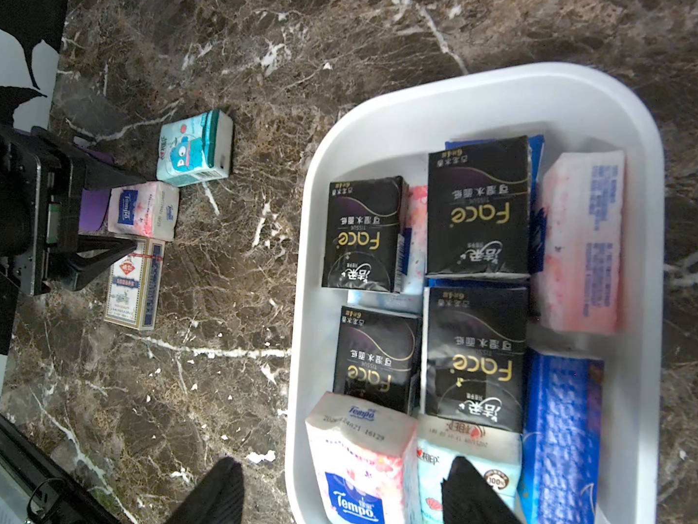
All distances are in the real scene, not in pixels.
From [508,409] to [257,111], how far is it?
0.29 m

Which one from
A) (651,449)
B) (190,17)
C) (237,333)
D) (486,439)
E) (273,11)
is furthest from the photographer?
(190,17)

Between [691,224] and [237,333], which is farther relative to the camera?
[237,333]

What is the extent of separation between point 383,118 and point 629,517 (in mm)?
201

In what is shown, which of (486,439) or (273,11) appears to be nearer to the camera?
(486,439)

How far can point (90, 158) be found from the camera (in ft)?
0.79

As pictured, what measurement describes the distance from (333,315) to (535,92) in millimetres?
153

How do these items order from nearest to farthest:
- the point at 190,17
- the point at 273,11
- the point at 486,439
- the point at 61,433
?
the point at 486,439 < the point at 273,11 < the point at 190,17 < the point at 61,433

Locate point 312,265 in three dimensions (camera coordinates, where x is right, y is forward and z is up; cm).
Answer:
(-2.2, 19.9, -0.3)

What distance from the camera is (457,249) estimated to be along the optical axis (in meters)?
0.17

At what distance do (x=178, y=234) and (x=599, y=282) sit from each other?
1.129 feet

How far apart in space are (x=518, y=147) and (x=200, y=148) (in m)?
0.26

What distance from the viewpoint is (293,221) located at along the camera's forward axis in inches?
11.04

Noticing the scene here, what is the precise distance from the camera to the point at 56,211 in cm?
22.4

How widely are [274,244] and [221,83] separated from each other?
0.554 ft

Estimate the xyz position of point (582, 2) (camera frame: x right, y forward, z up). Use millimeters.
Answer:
(140, 212, 145)

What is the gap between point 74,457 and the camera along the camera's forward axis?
0.37 metres

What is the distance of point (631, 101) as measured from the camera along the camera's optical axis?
0.14 meters

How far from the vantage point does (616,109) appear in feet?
0.48

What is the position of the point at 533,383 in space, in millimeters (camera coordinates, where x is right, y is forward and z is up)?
(86, 154, -53)

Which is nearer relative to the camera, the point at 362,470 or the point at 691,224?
the point at 362,470

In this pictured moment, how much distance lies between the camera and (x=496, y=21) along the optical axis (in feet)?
0.76

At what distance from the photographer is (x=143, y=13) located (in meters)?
0.40
